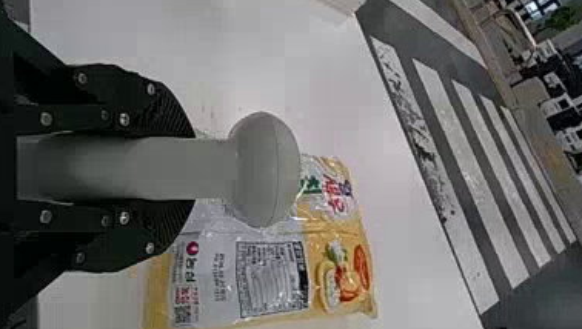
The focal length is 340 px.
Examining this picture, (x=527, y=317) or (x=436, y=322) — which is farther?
(x=527, y=317)

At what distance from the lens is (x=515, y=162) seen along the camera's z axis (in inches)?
170.46

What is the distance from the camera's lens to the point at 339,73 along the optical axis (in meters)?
0.61

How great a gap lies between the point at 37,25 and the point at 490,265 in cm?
296.5

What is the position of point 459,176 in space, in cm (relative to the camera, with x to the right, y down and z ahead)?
(145.2, 9.9, 284.5)

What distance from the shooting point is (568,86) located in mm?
7725

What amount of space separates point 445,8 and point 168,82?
21.030 feet

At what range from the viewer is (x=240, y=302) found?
0.831ft

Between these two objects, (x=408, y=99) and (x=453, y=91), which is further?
(x=453, y=91)

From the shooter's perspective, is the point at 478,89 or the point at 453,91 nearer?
the point at 453,91

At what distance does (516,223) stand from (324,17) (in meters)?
3.58

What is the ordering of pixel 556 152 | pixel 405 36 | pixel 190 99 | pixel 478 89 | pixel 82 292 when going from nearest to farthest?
1. pixel 82 292
2. pixel 190 99
3. pixel 405 36
4. pixel 478 89
5. pixel 556 152

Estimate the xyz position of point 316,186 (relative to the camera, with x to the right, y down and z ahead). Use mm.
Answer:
(27, 23, 352)

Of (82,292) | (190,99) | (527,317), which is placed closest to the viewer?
(82,292)

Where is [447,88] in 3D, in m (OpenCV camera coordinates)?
(1.740, -0.850, 3.684)

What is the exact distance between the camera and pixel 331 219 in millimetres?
342

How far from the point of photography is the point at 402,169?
0.61 m

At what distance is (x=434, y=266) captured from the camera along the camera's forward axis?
54.0 cm

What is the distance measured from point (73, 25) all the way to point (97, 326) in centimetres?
27.2

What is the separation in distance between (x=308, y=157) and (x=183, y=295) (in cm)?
19.1

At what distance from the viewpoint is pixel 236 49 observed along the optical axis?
0.46 m

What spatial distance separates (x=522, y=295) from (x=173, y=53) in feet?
10.83

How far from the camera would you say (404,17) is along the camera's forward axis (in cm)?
373.5
